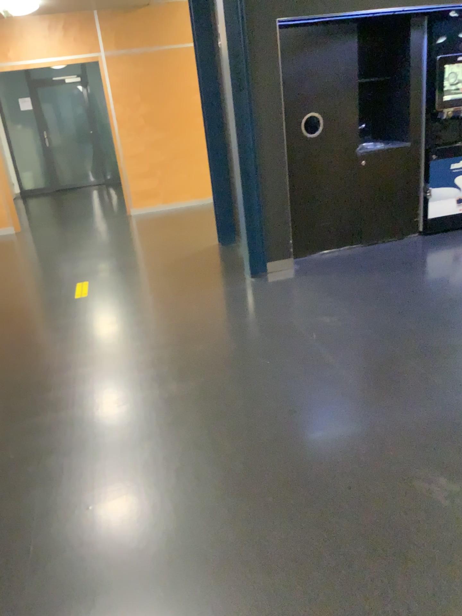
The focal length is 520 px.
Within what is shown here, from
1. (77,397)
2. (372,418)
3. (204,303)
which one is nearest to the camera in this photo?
(372,418)

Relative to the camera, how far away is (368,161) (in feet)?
14.7

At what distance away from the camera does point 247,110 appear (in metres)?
3.91

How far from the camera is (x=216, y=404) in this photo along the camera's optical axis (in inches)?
102

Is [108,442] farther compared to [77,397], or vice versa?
[77,397]

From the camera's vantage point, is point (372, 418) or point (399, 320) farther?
point (399, 320)

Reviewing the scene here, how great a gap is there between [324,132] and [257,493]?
3.23 meters

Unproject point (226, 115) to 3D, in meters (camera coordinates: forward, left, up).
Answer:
(3.89, 0.03, 1.40)

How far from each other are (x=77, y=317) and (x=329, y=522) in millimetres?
2622

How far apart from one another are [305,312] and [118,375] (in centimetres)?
131

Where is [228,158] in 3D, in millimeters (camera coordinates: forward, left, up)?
(4043, 10, 1117)

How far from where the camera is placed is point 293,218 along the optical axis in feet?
14.5

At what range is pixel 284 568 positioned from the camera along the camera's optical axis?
1647 millimetres

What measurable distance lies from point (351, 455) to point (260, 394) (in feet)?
2.08

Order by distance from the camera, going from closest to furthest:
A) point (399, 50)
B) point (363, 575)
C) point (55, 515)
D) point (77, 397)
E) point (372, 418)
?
point (363, 575) → point (55, 515) → point (372, 418) → point (77, 397) → point (399, 50)

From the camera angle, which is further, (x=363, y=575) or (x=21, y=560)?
(x=21, y=560)

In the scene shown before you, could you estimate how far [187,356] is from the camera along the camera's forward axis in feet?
10.1

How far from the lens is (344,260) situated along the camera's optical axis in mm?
4414

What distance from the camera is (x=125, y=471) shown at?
2.17m

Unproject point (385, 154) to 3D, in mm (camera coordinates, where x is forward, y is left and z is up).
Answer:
(4504, -1354, 1286)

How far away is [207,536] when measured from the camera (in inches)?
71.1

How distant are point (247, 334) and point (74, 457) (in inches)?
53.2

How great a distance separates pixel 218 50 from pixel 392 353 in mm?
2503
